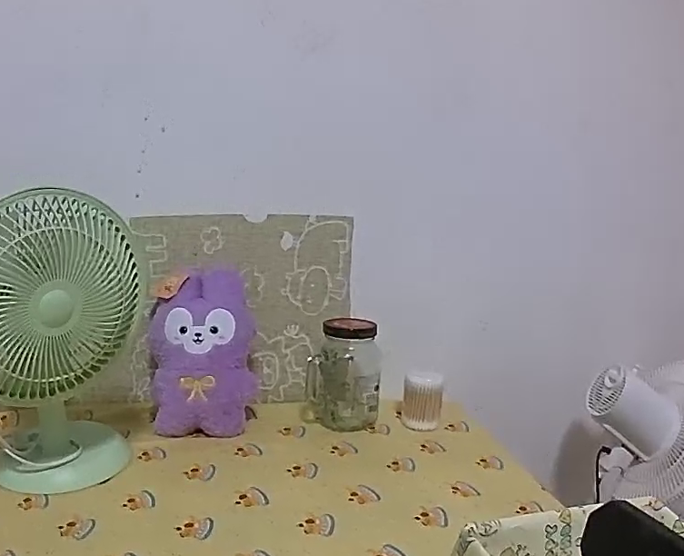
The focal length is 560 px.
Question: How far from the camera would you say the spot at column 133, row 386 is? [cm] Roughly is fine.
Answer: 76 cm

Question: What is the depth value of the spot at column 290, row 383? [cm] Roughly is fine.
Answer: 83 cm

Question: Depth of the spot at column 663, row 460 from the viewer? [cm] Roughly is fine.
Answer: 78 cm

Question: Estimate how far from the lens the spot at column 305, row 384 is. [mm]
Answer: 831 mm

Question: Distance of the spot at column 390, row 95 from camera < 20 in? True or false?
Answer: False

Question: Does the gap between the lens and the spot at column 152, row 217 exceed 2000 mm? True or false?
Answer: False

